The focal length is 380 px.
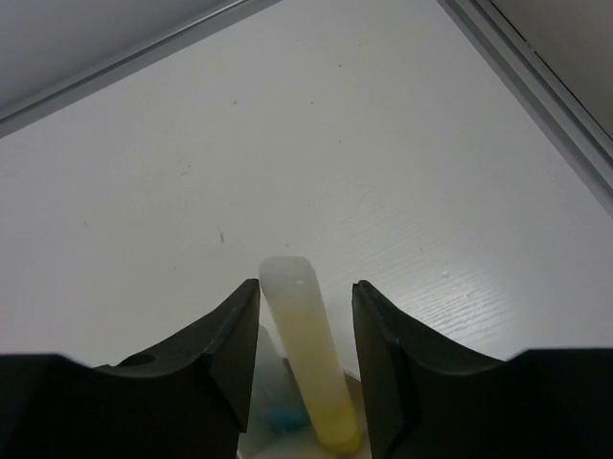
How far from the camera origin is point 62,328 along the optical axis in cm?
31.2

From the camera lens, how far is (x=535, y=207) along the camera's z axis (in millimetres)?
279

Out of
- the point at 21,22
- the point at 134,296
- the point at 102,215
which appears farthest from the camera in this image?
the point at 21,22

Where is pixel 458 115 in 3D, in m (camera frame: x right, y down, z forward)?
(0.121, -0.100, 0.313)

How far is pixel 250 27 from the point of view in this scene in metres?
0.383

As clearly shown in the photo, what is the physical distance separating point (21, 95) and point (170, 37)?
0.186 m

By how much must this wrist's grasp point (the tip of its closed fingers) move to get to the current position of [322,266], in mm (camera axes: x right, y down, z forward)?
(10, 3, 143)

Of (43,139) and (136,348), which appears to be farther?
(43,139)

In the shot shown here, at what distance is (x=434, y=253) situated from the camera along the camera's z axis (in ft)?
0.920

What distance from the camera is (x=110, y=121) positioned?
1.228 ft

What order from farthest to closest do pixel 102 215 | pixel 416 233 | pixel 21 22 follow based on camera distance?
pixel 21 22, pixel 102 215, pixel 416 233

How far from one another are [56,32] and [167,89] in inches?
5.46

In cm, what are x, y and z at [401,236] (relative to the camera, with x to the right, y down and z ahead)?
(6.8, 0.2, 28.9)

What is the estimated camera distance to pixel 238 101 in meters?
0.355

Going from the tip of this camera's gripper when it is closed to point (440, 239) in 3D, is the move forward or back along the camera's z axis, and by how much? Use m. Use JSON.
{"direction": "forward", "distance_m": 0.134}

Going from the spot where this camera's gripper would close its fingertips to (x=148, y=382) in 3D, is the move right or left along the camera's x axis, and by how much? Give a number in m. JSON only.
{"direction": "left", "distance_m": 0.018}

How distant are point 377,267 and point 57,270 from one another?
0.914 feet

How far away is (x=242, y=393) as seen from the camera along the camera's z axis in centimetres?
11.1

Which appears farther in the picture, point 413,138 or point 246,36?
point 246,36

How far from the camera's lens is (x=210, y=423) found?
76 millimetres

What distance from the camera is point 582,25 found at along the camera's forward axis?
0.308 meters

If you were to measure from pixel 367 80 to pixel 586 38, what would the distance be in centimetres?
18.2

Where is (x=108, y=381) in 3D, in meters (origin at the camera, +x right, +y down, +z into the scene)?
(-0.023, 0.016, 0.042)

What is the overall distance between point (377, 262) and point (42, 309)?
287 millimetres

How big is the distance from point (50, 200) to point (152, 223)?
117 millimetres

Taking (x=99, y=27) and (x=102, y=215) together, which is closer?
(x=102, y=215)

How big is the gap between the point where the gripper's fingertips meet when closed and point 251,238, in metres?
0.168
